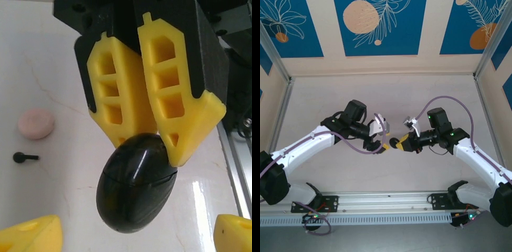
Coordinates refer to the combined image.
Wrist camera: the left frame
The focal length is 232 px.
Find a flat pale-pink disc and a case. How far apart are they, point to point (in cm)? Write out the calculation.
Flat pale-pink disc: at (36, 123), depth ≈ 32.8 cm
Case: at (135, 184), depth ≈ 9.3 cm
Gap across the image ≈ 14.6 cm
Depth gap = 32.8 − 9.3 = 23.5 cm
Total distance = √(gap across the image² + depth gap²) = √(14.6² + 23.5²) = 27.7 cm
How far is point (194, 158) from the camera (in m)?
0.340
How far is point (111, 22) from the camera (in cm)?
10.5
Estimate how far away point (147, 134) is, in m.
0.108
